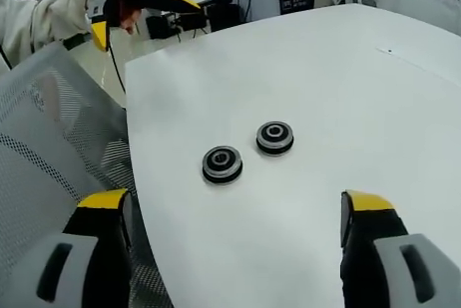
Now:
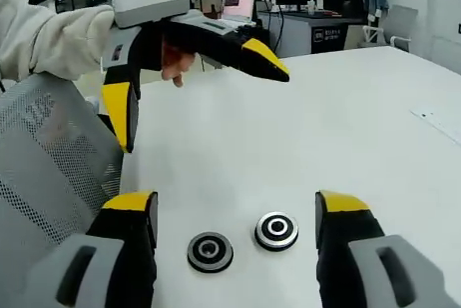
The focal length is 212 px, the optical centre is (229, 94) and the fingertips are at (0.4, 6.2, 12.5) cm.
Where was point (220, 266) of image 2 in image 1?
[232, 172]
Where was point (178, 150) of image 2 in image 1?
[173, 96]
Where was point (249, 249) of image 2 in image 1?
[254, 154]
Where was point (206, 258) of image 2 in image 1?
[219, 166]
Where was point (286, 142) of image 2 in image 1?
[268, 78]
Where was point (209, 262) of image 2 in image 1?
[222, 169]
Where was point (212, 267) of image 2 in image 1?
[226, 174]
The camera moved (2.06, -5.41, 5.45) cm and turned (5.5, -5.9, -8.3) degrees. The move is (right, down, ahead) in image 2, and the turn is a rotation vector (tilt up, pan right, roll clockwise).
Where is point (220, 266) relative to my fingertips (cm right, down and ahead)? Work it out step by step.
Same point in image 1: (232, 172)
Lens distortion: too large to triangulate
Depth ≈ 14.1 cm
Right of the camera ≈ -0.9 cm
Down from the camera ≈ 15.1 cm
Offset = (right, down, depth) − fingertips = (-0.9, 15.1, 14.1) − (0.4, 6.2, 12.5) = (-1.3, 8.9, 1.6) cm
Is that point where the fingertips would close? no
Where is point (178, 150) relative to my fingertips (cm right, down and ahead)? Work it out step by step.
Same point in image 1: (173, 96)
Lens distortion: too large to triangulate
Depth ≈ 32.2 cm
Right of the camera ≈ -8.2 cm
Down from the camera ≈ 8.9 cm
Offset = (right, down, depth) − fingertips = (-8.2, 8.9, 32.2) − (0.4, 6.2, 12.5) = (-8.6, 2.7, 19.7) cm
Is that point where the fingertips would close? no
